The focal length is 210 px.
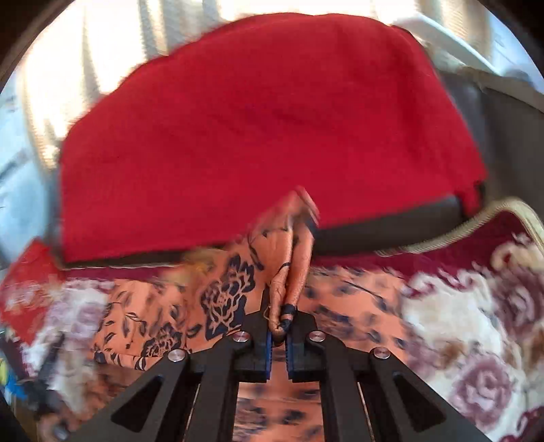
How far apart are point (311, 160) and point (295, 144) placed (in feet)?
0.120

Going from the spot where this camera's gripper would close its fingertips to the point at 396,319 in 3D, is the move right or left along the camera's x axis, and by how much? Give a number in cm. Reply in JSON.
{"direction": "right", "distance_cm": 14.7}

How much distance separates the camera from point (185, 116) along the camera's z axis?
0.323m

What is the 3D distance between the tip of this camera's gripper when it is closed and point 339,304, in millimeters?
141

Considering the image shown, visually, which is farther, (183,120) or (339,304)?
(183,120)

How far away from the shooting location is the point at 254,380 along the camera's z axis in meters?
0.070

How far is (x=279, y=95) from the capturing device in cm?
28.7

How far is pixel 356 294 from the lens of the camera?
249 mm

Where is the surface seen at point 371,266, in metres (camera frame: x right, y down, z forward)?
(0.143, 0.042, 0.289)

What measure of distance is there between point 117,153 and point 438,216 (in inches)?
27.09

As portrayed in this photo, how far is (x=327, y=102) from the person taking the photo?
27.8cm

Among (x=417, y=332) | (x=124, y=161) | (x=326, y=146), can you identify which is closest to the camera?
(x=417, y=332)

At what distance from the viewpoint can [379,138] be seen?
276 millimetres

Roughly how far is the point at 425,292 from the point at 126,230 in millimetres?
574

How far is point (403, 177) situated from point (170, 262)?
0.449 metres

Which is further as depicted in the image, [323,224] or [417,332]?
[323,224]

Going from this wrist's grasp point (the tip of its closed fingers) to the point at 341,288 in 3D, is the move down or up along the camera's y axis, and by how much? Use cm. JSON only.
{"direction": "down", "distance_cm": 3.0}

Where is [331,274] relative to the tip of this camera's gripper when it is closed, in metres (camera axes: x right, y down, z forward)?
(0.077, 0.014, 0.154)

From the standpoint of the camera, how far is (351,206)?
0.304m

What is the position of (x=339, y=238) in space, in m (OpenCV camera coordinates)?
(0.099, 0.000, 0.316)

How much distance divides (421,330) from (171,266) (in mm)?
405

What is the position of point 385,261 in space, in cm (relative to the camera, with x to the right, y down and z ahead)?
(16.9, 3.6, 29.1)

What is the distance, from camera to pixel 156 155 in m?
0.345

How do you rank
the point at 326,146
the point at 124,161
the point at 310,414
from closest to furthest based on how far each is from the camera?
the point at 310,414, the point at 326,146, the point at 124,161

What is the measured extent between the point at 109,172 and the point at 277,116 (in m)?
0.413

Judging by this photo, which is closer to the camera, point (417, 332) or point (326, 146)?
point (417, 332)

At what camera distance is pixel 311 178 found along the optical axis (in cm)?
30.6
